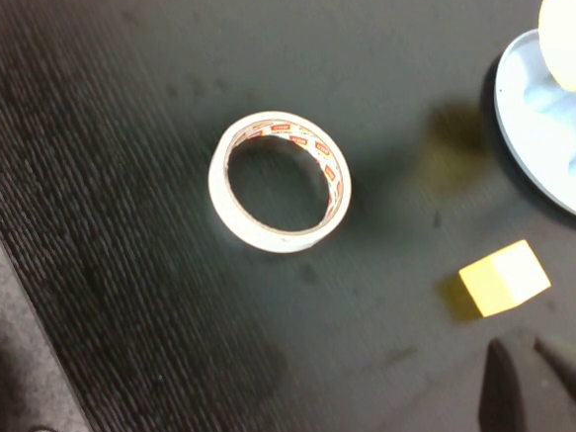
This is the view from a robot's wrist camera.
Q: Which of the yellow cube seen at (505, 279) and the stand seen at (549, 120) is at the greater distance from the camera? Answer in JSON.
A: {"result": "stand"}
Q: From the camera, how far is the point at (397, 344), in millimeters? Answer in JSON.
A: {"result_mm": 371}
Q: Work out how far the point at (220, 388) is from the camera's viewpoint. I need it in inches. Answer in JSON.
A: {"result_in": 12.8}
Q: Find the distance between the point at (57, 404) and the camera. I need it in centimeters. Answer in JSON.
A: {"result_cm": 29.3}
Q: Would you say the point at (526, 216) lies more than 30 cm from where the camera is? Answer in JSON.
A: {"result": true}
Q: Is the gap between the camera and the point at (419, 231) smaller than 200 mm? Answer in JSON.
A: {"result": false}
